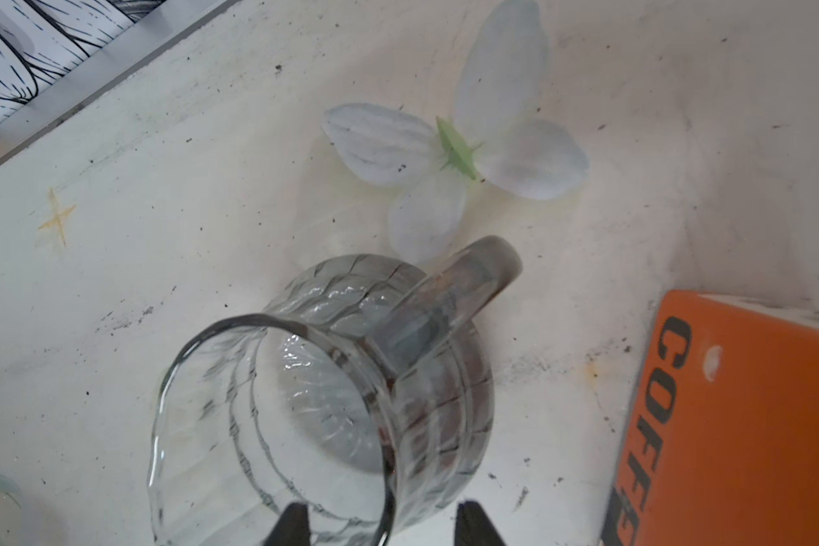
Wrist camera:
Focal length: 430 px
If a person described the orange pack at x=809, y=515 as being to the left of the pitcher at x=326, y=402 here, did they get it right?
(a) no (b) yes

(a) no

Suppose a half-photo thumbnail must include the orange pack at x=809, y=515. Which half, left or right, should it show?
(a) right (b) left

(a) right

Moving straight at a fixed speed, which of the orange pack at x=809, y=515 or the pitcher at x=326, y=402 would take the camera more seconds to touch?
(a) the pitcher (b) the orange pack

(a) the pitcher

